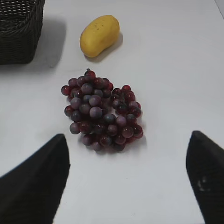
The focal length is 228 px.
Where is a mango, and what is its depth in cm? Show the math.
Location: (100, 35)
Endpoints: (81, 48), (118, 21)
Apparent size = √((118 − 81)² + (48 − 21)²) = 46 px
True size ≈ 9.9 cm
Distance = focal length × true size / apparent size = 228 × 9.9 / 46 = 49.1 cm
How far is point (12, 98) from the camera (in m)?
0.415
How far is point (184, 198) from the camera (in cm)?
32.5
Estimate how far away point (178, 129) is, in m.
0.391
